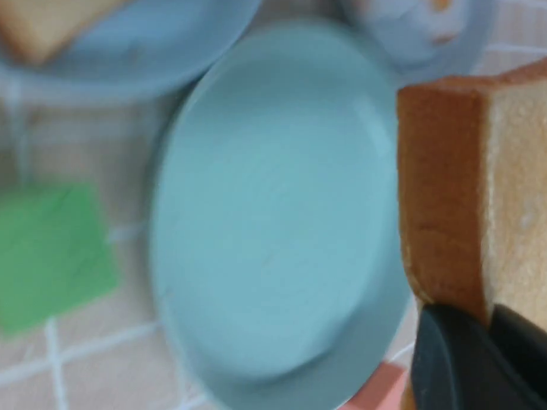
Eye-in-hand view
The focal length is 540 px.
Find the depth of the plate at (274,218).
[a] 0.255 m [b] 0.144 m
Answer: [a] 0.255 m
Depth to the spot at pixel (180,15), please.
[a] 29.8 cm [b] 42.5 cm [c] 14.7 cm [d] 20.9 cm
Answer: [d] 20.9 cm
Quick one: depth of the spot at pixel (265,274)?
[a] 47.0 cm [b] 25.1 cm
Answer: [b] 25.1 cm
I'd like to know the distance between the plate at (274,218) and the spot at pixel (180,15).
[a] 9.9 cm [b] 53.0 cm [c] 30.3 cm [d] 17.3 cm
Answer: [a] 9.9 cm
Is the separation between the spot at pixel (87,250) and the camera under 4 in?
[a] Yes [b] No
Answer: [b] No
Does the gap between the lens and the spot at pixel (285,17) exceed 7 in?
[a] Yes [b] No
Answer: [a] Yes
